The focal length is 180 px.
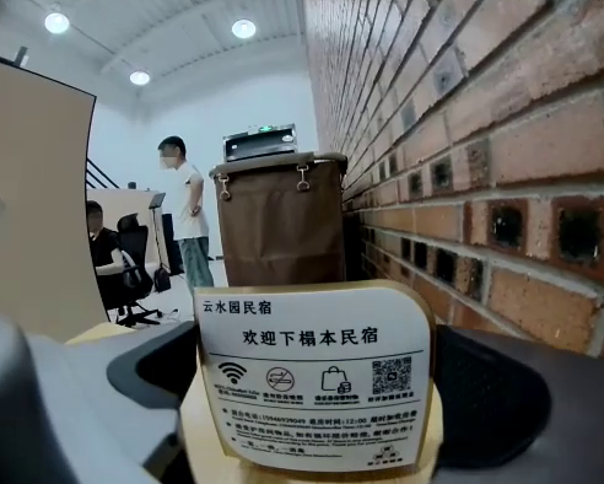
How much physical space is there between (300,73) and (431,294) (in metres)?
5.53

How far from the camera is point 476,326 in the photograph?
0.15 metres

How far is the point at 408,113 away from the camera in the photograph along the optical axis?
0.25 m

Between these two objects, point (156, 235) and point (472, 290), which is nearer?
point (472, 290)

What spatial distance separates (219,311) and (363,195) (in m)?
0.65

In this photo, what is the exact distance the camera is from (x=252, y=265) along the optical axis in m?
0.51

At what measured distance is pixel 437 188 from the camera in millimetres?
215

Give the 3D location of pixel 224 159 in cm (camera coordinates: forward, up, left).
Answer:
(420.6, 204.5, 195.5)

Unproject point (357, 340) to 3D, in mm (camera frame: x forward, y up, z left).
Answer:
(70, -41, -23)

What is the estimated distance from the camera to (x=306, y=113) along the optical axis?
389.7 cm

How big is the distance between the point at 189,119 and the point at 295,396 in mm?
5987

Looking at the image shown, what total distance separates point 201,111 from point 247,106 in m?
1.29

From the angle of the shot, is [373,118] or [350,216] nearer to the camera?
[373,118]

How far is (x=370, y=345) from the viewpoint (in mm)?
69

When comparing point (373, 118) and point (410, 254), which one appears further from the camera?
point (373, 118)

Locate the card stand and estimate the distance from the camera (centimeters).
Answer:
[312,374], 7.1 centimeters

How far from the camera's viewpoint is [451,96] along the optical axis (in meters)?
0.14

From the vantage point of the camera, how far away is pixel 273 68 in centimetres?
367.3
